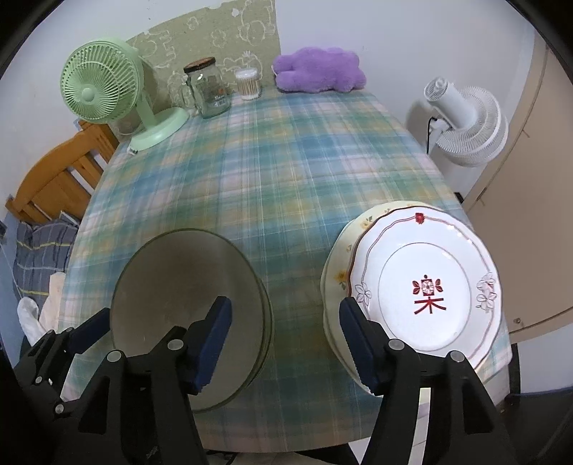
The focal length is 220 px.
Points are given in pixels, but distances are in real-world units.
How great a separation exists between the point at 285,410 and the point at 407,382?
170mm

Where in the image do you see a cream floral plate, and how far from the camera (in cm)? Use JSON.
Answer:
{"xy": [340, 272], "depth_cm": 19.1}

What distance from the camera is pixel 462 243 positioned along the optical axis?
186 millimetres

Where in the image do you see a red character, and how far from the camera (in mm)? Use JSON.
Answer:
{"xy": [426, 286], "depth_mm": 190}

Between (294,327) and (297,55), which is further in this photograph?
(297,55)

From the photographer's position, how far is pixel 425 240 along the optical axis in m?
0.206

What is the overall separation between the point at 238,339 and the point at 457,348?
20.0 cm

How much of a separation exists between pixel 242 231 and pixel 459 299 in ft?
0.878

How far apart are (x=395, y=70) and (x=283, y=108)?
1.363 feet

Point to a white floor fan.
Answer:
(466, 122)

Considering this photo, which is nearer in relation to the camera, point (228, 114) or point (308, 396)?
point (308, 396)

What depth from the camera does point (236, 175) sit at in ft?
1.060

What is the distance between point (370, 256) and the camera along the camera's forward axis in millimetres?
192

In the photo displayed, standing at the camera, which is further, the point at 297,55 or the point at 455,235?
the point at 297,55

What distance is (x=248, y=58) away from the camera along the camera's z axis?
1.369ft

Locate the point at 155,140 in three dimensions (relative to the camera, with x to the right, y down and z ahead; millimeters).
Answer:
(-305, -245, 413)

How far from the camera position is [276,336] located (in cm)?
20.9

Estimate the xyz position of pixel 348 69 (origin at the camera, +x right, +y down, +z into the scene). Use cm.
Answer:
(15.7, -42.9, 39.6)

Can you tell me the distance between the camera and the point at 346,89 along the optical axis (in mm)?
435

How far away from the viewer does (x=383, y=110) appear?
1.287 feet
